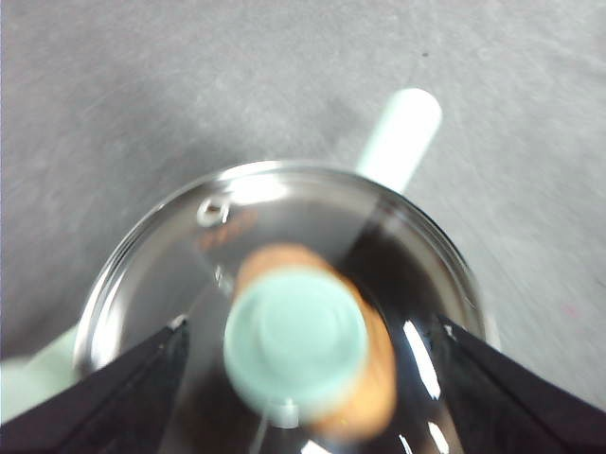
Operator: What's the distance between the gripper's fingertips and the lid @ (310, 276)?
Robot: 2.1 centimeters
